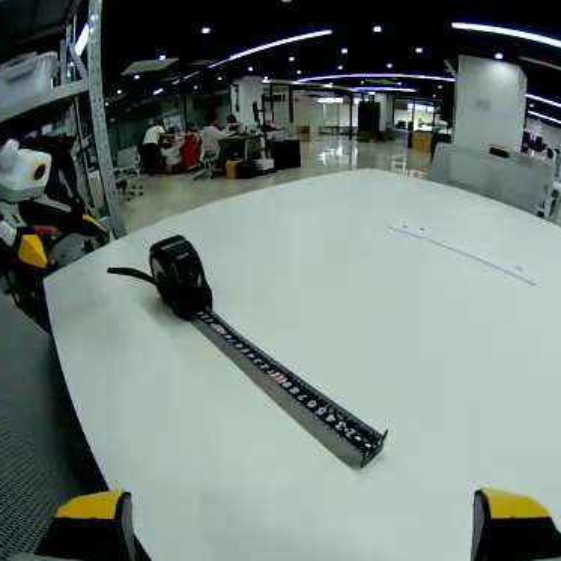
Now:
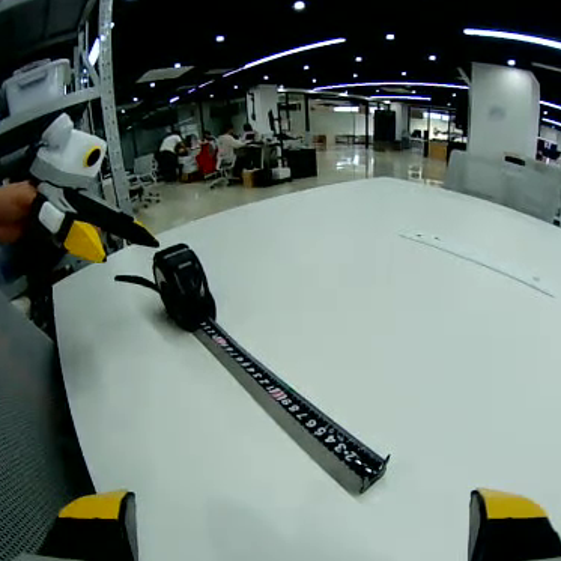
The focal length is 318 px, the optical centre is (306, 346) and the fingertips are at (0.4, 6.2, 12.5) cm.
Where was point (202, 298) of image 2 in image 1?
[199, 288]
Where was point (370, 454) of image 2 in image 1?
[369, 431]
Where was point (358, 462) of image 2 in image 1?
[358, 438]
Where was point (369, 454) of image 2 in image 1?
[368, 431]
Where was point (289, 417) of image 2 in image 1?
[291, 399]
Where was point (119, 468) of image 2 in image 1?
[126, 457]
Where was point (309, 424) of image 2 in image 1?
[310, 405]
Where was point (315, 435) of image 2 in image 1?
[316, 414]
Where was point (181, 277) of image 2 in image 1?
[179, 268]
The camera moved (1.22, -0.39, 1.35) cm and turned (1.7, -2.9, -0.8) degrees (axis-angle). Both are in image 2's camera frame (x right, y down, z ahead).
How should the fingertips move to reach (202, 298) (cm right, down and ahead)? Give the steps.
Same point in image 1: (199, 288)
Lens distortion: small
Without the rotation = (199, 288) rotated by (-1.7, 2.9, 0.8) degrees = (218, 297)
Disparity in x = 218 - 202 = 16 px
Pixels from centre = 218 - 306 = -88 px
Depth = (focal length · move right - pixels from centre · move ahead) / disparity = (318 · 1.22 - (-88) · 1.35) / 16 = (387.96 - (-118.8)) / 16 = 506.76 / 16 = 31.7 cm
Right of the camera ≈ -10.8 cm
Down from the camera ≈ -5.0 cm
From the fingertips = (right, down, depth) - fingertips = (-10.8, -5.0, 31.7) - (0.4, 6.2, 12.5) = (-11.2, -11.2, 19.2) cm
Between the fingers? no
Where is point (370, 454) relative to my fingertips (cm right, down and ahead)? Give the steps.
Same point in image 1: (369, 431)
Lens distortion: small
Without the rotation = (369, 431) rotated by (-1.7, 2.9, 0.8) degrees = (385, 443)
Disparity in x = 385 - 370 = 15 px
Pixels from centre = 385 - 306 = 79 px
Depth = (focal length · move right - pixels from centre · move ahead) / disparity = (318 · 1.22 - 79 · 1.35) / 15 = (387.96 - 106.65) / 15 = 281.31 / 15 = 18.8 cm
Right of the camera ≈ 4.0 cm
Down from the camera ≈ 6.7 cm
From the fingertips = (right, down, depth) - fingertips = (4.0, 6.7, 18.8) - (0.4, 6.2, 12.5) = (3.6, 0.5, 6.3) cm
Between the fingers? no
